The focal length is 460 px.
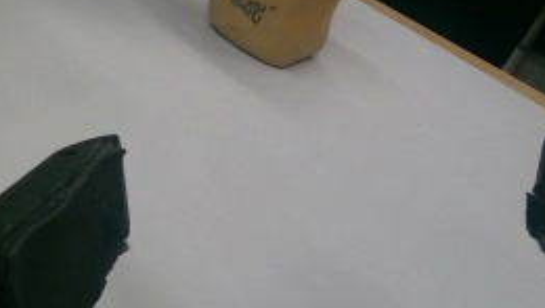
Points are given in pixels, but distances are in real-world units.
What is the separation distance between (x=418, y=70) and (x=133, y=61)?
0.231m

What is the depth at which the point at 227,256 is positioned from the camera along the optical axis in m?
0.177

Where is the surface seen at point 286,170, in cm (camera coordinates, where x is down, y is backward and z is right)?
(0.8, -22.5, 0.7)

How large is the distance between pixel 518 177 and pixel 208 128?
0.648 ft

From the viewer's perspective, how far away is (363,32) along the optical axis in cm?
40.1

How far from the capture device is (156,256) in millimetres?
169

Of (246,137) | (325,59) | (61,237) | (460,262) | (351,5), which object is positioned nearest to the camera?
(61,237)

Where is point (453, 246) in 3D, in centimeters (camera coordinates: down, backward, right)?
(4.4, -21.7, 8.7)

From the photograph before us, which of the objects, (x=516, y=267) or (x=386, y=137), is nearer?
(x=516, y=267)

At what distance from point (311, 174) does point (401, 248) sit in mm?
55

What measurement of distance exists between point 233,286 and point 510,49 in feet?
5.407

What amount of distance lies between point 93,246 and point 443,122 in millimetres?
281

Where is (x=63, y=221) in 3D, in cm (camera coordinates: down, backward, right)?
(0.9, -6.7, -3.0)

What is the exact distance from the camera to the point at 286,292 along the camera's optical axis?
0.172m

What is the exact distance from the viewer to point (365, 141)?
265mm

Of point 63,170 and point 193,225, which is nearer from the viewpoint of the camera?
point 63,170

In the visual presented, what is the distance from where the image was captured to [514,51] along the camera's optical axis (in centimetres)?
150.3

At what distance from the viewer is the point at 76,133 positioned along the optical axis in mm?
204

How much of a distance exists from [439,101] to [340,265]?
195mm

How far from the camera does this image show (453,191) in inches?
9.92

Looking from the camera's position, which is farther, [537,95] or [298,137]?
[537,95]

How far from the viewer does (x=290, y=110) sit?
0.881 ft

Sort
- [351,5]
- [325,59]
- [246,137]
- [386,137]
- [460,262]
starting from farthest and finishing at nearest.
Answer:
[351,5], [325,59], [386,137], [246,137], [460,262]
